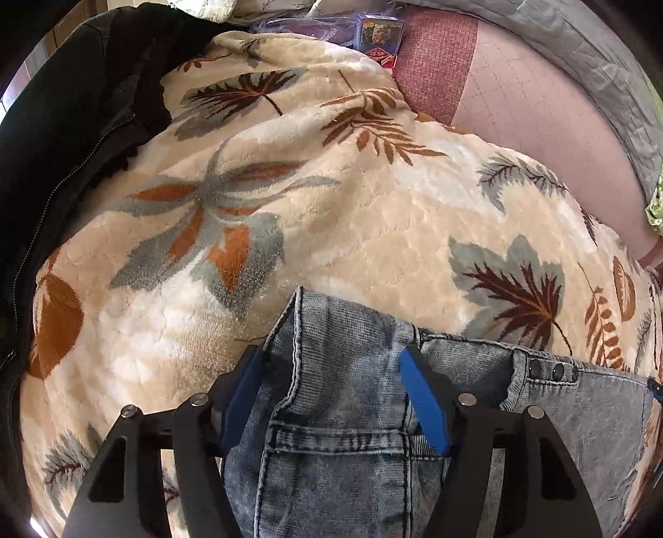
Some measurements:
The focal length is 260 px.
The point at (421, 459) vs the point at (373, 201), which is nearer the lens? the point at (421, 459)
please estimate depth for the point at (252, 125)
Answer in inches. 7.2 inches
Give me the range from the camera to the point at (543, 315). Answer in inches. 6.2 inches
